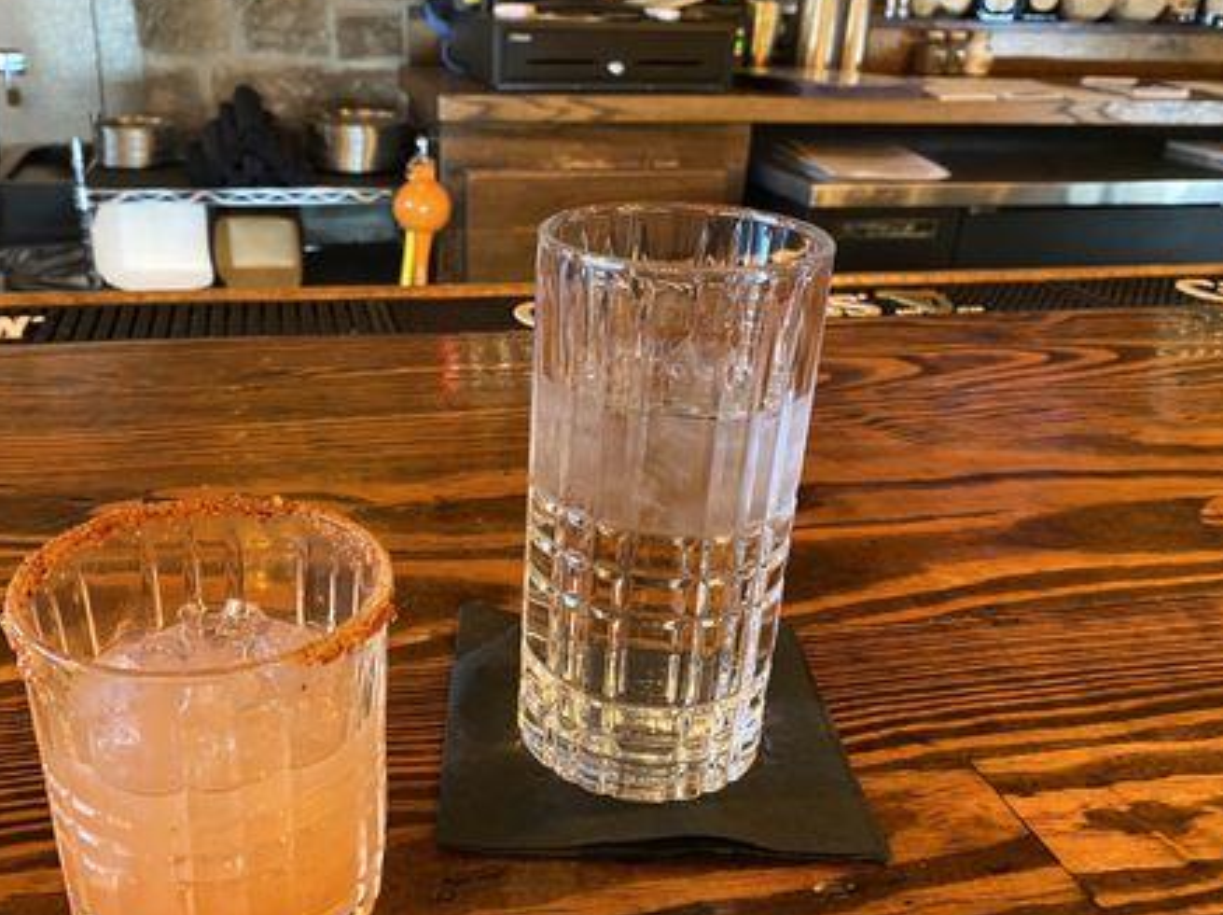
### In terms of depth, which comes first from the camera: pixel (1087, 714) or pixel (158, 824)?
pixel (158, 824)

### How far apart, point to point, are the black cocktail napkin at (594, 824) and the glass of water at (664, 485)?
roughly 97mm

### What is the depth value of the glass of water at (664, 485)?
roughly 556mm

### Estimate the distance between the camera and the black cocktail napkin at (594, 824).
roughly 558mm

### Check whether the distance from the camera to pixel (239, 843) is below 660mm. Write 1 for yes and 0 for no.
1

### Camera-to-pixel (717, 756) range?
roughly 578mm

